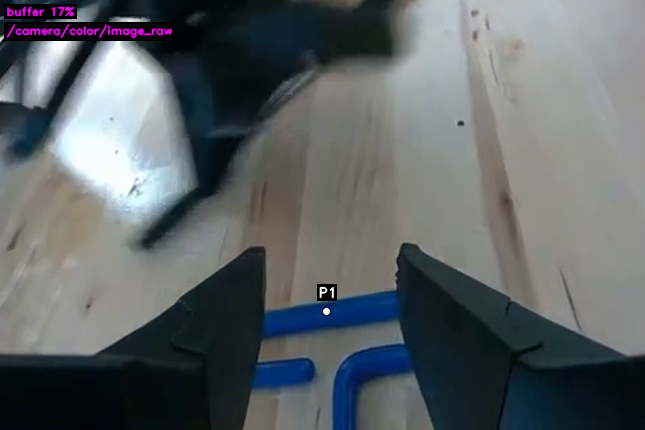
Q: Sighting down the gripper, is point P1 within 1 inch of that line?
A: no
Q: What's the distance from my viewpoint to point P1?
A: approx. 6.3 inches
